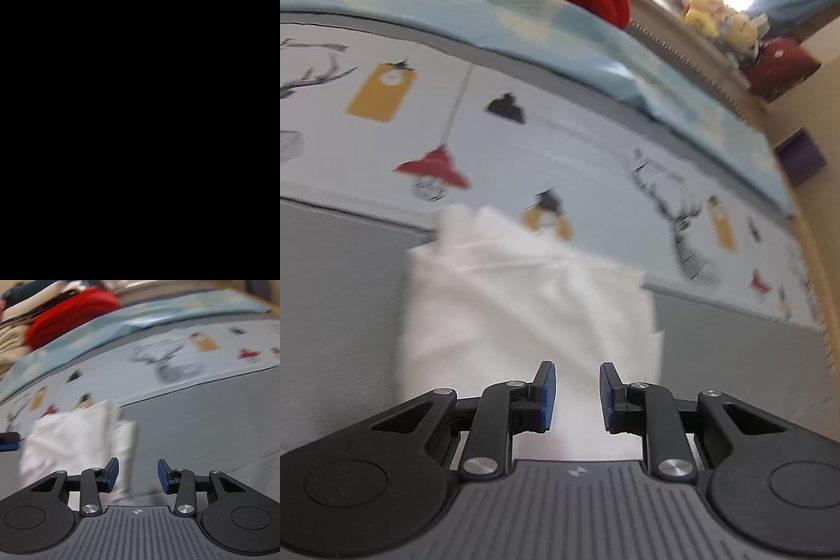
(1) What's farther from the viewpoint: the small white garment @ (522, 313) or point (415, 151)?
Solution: Point (415, 151)
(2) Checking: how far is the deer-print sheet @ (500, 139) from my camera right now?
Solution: Roughly 38.0 cm
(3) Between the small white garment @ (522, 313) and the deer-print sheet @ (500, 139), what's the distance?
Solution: Roughly 24.5 cm
